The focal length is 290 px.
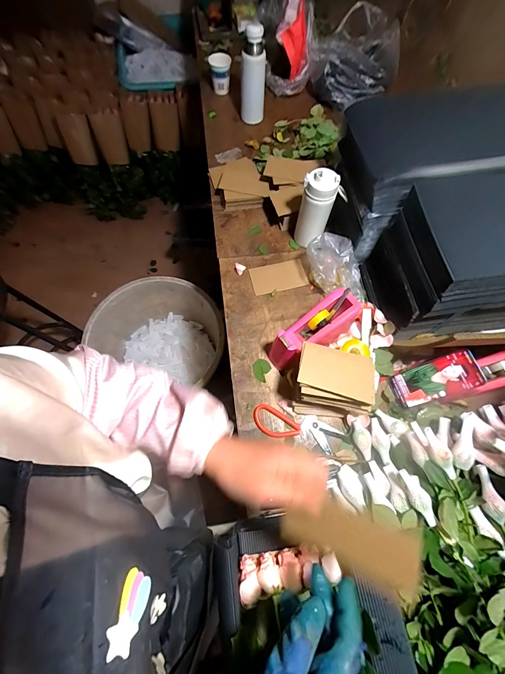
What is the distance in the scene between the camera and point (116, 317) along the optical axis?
4.344ft

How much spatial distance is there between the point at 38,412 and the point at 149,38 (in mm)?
2324

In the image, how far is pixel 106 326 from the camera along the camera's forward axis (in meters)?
1.338

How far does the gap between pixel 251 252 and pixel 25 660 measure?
73.3cm

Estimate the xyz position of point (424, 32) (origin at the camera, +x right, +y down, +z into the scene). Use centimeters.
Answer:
(66.6, -118.0, 111.7)

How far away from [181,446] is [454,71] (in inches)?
71.04

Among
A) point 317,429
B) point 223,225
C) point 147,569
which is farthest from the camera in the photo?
point 223,225

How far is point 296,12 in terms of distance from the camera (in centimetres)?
86.4

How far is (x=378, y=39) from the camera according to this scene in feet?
3.190

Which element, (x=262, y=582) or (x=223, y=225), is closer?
(x=262, y=582)

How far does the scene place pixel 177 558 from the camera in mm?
373

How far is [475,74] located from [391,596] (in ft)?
6.065

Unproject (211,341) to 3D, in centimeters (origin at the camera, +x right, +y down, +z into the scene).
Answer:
(-20.0, 2.3, 140.3)

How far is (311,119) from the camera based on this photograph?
0.927 meters

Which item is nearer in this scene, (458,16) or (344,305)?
(344,305)

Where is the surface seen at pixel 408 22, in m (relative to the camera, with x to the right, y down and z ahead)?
(0.596, -1.199, 1.102)

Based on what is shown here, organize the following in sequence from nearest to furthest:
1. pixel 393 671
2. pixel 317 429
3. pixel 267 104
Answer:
1. pixel 393 671
2. pixel 317 429
3. pixel 267 104

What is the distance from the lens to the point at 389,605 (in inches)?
13.80

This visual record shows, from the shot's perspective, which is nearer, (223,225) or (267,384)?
(267,384)

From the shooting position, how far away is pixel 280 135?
36.01 inches

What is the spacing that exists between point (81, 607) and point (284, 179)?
0.866 m

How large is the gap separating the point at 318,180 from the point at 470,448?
58.5cm

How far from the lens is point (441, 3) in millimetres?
1035
